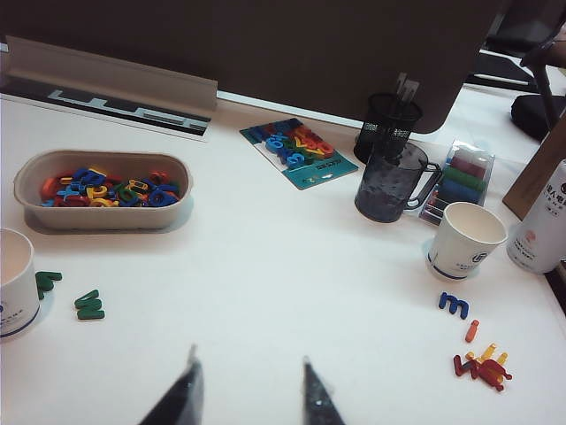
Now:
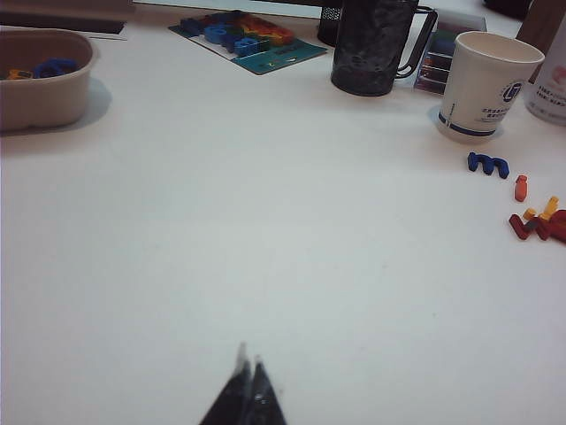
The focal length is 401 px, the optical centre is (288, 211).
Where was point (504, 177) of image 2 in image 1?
[463, 318]
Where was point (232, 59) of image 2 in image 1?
[283, 171]
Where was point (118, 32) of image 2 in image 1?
[201, 134]
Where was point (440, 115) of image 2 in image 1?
[429, 255]
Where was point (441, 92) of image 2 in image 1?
[439, 225]
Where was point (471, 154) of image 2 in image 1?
[444, 294]
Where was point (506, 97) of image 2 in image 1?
[474, 260]
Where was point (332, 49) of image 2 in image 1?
[363, 167]
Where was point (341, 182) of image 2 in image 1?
[341, 305]
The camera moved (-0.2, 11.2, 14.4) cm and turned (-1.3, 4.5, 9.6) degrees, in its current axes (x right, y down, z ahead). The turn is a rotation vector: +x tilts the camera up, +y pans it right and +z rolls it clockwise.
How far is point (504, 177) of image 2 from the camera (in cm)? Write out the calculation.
Same point in image 1: (463, 318)
Lens distortion: small
Corrected for the turn = (463, 318) rotated by (1.3, -4.5, -9.6) degrees = (440, 278)
Disparity in y = 278 - 177 = 101 px
Pixels from centre = 278 - 211 = 67 px
Depth = (focal length * move down - pixels from centre * move ahead) / disparity = (401 * 11.2 - 67 * 14.4) / 101 = (4491.2 - 964.8) / 101 = 3526.4 / 101 = 34.9 cm
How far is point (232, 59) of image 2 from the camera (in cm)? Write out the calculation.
Same point in image 1: (283, 171)
Lens distortion: small
Corrected for the turn = (283, 171) rotated by (1.3, -4.5, -9.6) degrees = (244, 166)
Disparity in y = 166 - 59 = 107 px
Pixels from centre = 166 - 211 = -45 px
Depth = (focal length * move down - pixels from centre * move ahead) / disparity = (401 * 11.2 - (-45) * 14.4) / 107 = (4491.2 - (-648)) / 107 = 5139.2 / 107 = 48.0 cm
